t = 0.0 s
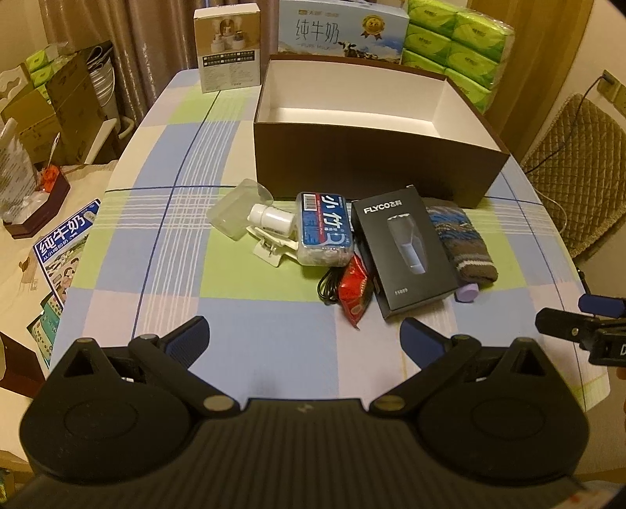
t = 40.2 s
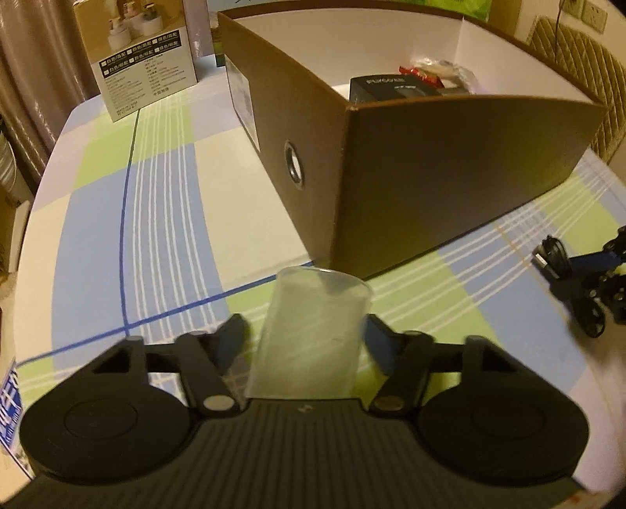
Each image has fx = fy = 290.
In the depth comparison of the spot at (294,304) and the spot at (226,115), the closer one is the spot at (294,304).
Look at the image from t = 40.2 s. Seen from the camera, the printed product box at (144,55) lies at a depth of 26 centimeters.
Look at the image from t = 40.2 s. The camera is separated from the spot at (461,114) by 9 centimeters.
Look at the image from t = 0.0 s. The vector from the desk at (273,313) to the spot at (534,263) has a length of 40 centimeters.
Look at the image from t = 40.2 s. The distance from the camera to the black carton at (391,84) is 24 centimeters.
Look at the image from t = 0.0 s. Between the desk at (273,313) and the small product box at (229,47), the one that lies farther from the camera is the small product box.
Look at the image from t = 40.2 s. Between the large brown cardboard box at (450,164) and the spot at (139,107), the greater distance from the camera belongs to the spot at (139,107).
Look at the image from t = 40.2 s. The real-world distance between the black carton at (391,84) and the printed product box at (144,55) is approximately 29 centimeters.
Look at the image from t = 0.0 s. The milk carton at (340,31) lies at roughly 48 centimeters from the camera.
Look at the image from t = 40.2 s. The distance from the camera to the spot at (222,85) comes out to 33 centimeters.
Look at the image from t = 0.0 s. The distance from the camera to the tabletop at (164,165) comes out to 42 centimeters.
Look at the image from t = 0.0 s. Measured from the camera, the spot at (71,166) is 81 centimeters away.
